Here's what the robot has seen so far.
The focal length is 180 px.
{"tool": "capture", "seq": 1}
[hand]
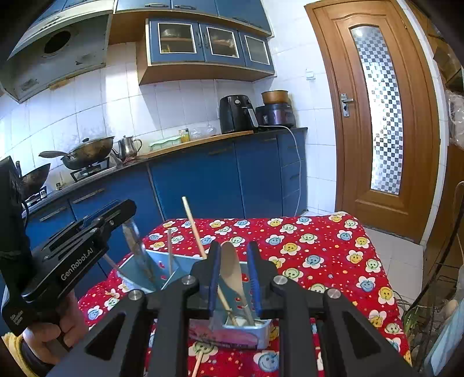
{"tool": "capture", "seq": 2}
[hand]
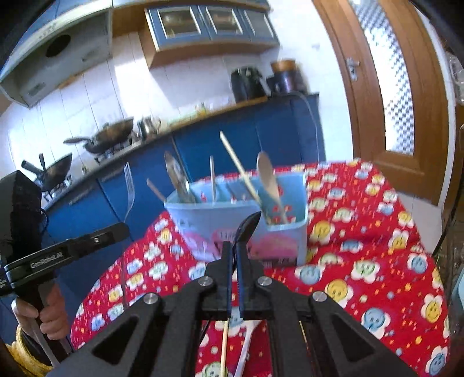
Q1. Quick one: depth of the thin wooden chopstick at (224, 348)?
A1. 14.1 centimeters from the camera.

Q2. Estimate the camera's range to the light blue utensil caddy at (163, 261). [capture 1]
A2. Estimated at 22.3 centimeters.

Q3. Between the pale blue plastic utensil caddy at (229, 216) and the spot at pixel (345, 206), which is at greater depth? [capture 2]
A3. The spot at pixel (345, 206) is more distant.

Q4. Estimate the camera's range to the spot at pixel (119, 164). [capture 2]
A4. Looks like 61.8 centimeters.

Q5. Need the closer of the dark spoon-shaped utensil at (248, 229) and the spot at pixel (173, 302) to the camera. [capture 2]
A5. The nearer one is the spot at pixel (173, 302).

